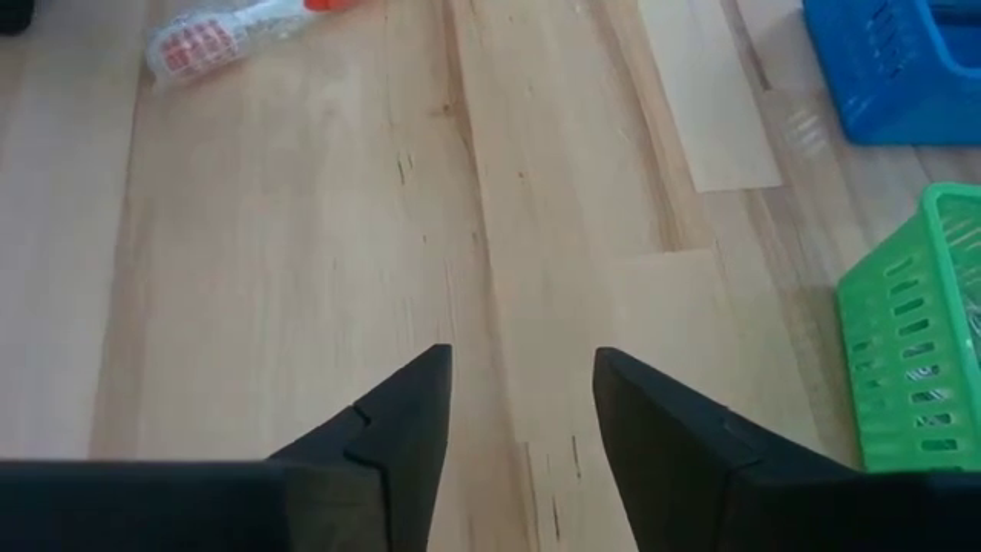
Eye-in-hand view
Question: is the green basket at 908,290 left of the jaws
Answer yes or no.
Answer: no

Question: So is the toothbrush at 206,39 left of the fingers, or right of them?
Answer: Confirmed: left.

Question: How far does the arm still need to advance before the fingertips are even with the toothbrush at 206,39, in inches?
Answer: I'd say 5.2 inches.

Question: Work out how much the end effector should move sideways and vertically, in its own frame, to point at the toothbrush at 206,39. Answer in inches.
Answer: Shift 5.0 inches to the left and 3.0 inches up.

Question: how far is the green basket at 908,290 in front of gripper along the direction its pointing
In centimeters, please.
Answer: Roughly 4.9 centimeters.

